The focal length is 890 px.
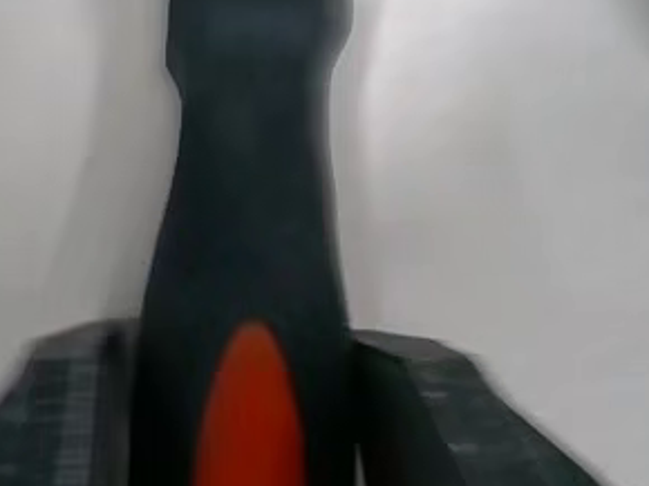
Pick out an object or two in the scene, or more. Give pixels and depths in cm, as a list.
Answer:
- black-and-orange handle [247,200]: 10.4 cm

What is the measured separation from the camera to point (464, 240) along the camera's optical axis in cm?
10.8

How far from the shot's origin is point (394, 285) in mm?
104

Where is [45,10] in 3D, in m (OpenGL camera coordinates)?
(-0.034, 0.029, -0.107)

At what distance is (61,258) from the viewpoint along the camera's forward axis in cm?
9.6

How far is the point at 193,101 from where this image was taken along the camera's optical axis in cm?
11.0

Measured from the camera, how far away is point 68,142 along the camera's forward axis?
0.102m

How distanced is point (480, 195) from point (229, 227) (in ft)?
0.100

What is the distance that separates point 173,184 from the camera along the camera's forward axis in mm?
102

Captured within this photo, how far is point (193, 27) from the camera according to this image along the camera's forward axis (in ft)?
0.363

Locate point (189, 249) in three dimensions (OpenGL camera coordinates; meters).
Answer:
(-0.015, -0.001, -0.101)

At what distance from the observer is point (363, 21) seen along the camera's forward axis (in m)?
0.116

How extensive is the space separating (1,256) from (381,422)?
0.148 feet

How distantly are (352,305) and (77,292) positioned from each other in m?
0.031
